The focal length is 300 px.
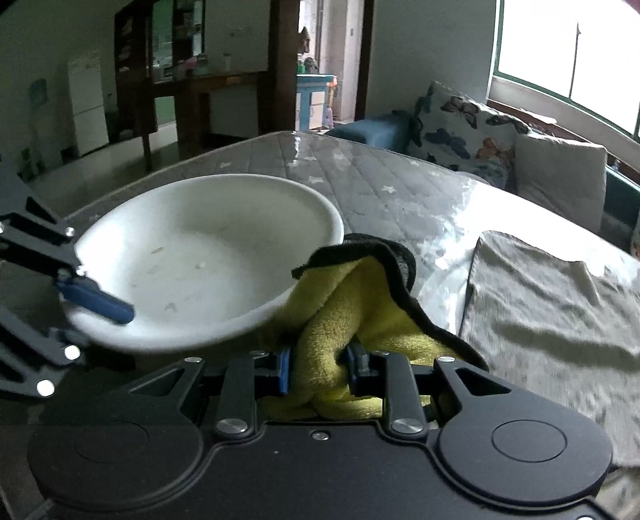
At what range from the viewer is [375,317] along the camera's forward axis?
129mm

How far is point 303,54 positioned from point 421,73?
2.150 metres

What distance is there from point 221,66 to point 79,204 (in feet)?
5.423

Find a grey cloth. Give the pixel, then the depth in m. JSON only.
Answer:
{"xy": [551, 312], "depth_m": 0.223}

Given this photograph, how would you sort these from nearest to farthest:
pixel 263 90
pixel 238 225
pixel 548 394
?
pixel 548 394 < pixel 238 225 < pixel 263 90

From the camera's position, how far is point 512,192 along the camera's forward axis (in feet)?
4.455

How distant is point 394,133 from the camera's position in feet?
4.532

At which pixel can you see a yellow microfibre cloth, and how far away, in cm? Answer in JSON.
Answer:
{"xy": [340, 312], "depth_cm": 12.2}

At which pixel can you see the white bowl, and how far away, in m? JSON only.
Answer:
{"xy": [199, 256], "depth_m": 0.252}

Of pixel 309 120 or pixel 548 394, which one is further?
pixel 309 120

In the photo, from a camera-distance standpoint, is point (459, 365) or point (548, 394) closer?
point (459, 365)

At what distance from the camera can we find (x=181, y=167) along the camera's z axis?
44.8 cm

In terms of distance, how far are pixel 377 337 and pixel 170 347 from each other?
0.330ft

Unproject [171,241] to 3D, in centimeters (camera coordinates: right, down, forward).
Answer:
(-14.1, -2.4, 26.1)

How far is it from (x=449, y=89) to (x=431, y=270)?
158.6 cm

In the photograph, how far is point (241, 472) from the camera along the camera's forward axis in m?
0.044

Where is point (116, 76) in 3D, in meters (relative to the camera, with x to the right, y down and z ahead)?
(-2.967, -2.772, 2.922)

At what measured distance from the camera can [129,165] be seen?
7.965 ft

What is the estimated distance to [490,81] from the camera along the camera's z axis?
4.372ft

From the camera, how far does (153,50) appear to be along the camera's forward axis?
2.811 m
